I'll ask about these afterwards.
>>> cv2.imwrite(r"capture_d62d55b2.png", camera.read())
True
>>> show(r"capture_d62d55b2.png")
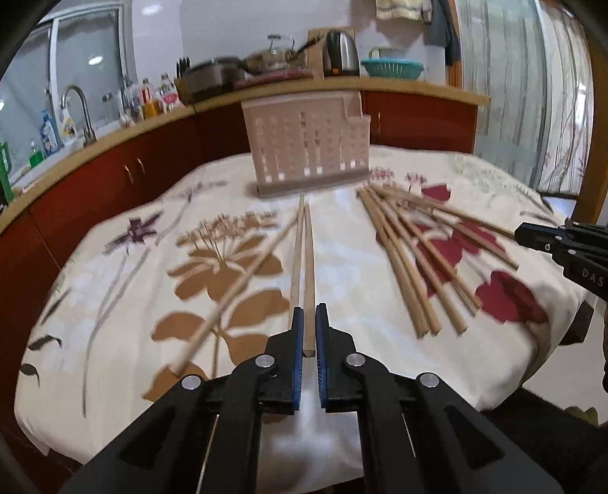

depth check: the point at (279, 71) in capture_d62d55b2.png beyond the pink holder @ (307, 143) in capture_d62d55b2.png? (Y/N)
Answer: Y
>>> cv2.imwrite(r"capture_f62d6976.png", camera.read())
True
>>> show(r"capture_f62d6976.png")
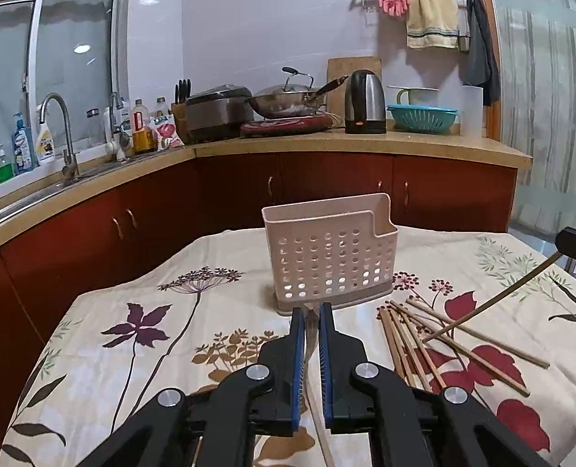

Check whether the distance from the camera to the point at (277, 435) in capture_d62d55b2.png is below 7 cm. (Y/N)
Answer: N
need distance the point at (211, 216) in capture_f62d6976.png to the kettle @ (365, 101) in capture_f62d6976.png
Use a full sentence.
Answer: As the crow flies, the point at (211, 216) in capture_f62d6976.png to the kettle @ (365, 101) in capture_f62d6976.png is 72.8 cm.
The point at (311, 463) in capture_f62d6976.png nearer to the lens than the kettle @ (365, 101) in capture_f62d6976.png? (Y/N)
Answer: Y
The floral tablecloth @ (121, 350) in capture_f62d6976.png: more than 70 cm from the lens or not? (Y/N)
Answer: N
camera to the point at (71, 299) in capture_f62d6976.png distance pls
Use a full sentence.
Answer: The point at (71, 299) in capture_f62d6976.png is at a depth of 60.9 cm.
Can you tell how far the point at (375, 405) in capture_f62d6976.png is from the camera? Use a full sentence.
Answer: The point at (375, 405) in capture_f62d6976.png has a depth from the camera of 5.9 cm.
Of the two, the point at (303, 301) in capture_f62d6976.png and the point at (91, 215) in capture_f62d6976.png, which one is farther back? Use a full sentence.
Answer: Seen from the camera, of the point at (303, 301) in capture_f62d6976.png and the point at (91, 215) in capture_f62d6976.png the further one is the point at (91, 215) in capture_f62d6976.png.
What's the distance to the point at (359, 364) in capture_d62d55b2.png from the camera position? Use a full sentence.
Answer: The depth at the point at (359, 364) in capture_d62d55b2.png is 6.9 cm.
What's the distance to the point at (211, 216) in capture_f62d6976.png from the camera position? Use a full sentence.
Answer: The camera sees the point at (211, 216) in capture_f62d6976.png at a depth of 113.7 cm.
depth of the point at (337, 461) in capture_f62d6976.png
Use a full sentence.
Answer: Measured from the camera, the point at (337, 461) in capture_f62d6976.png is 19.7 cm away.
